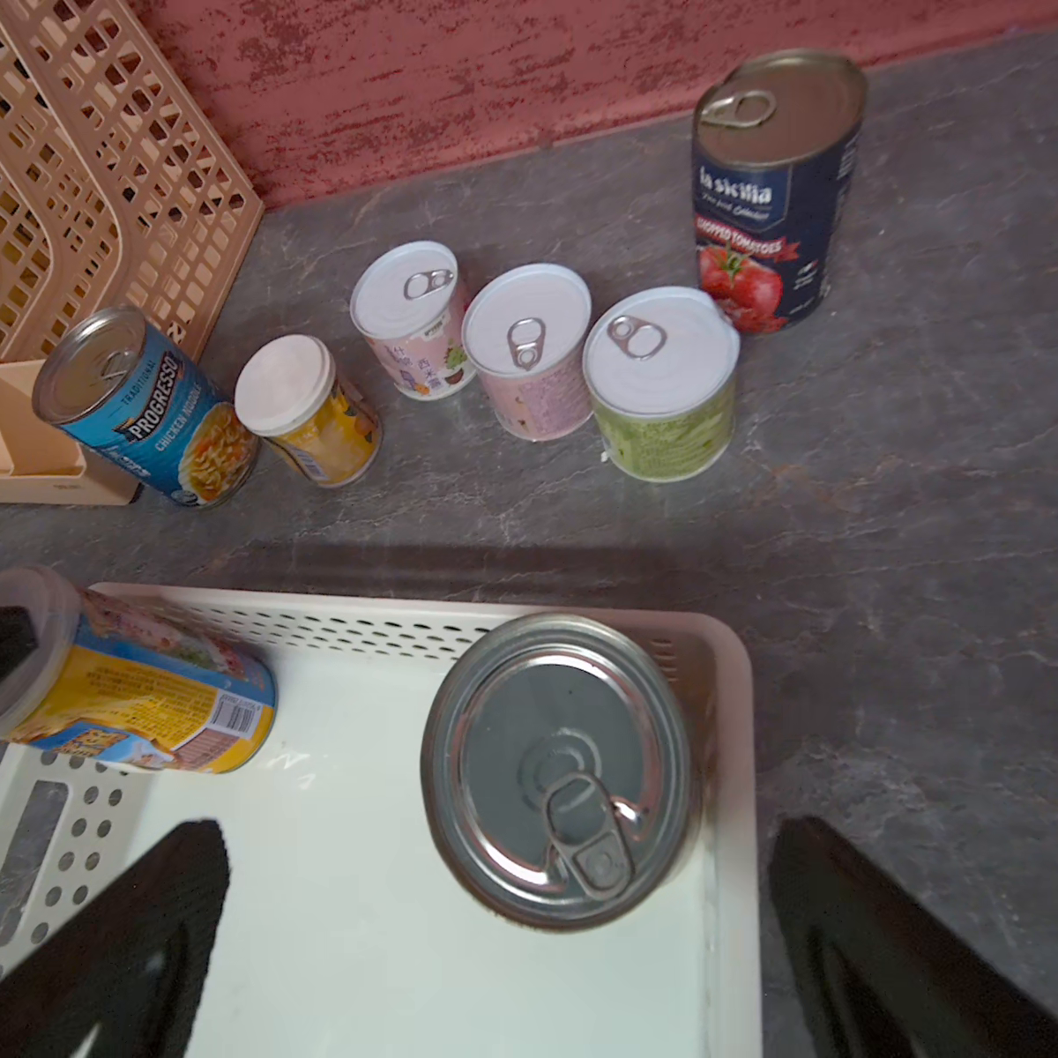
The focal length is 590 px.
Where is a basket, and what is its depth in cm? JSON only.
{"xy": [361, 960], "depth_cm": 27.8}
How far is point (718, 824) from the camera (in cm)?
18.6
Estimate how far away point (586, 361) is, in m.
0.309
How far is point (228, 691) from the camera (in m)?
0.310
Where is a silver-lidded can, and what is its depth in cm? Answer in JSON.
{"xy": [561, 780], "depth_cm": 18.3}
